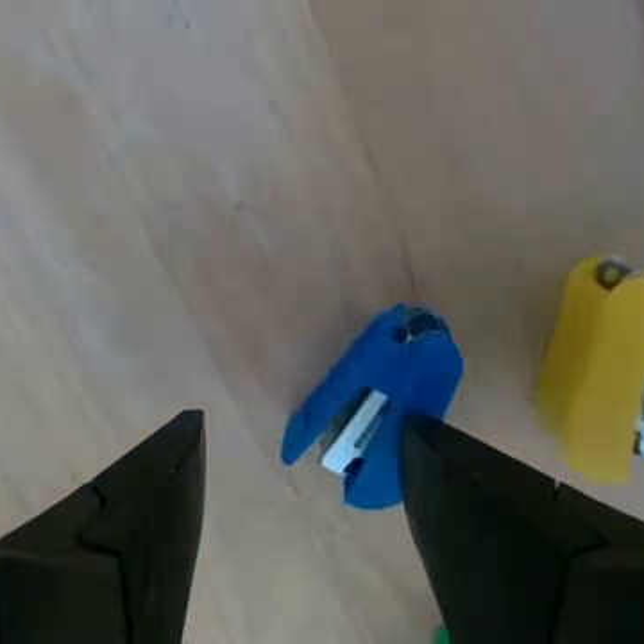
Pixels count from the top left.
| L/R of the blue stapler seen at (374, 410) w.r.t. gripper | right |
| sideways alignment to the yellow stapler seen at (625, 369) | right: 54 millimeters |
